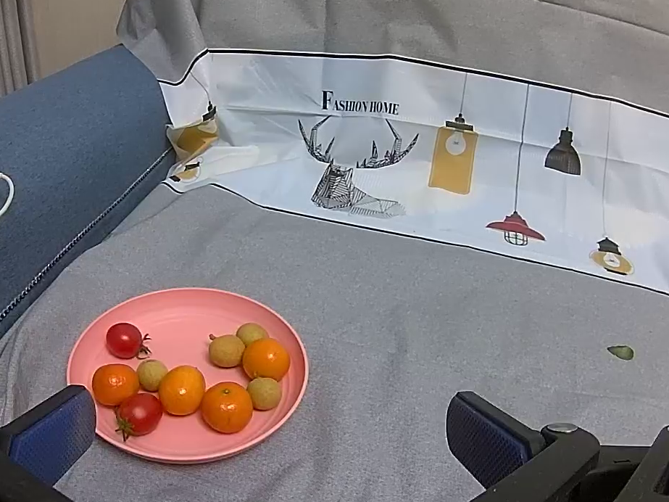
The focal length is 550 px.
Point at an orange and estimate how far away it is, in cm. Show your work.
Location: (226, 406)
Edges: (205, 392), (248, 421)
Apparent size = √((248 - 205)² + (421 - 392)²) = 52 px
Real size ≈ 3.9 cm
Depth = focal length × real size / apparent size = 550 × 3.9 / 52 = 41.2 cm
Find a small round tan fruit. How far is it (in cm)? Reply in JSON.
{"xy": [262, 389], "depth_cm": 41.6}
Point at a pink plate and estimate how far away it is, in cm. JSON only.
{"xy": [177, 318], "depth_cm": 50.3}
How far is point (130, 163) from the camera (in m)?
0.665
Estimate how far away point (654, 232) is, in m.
0.633
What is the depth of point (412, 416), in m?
0.421
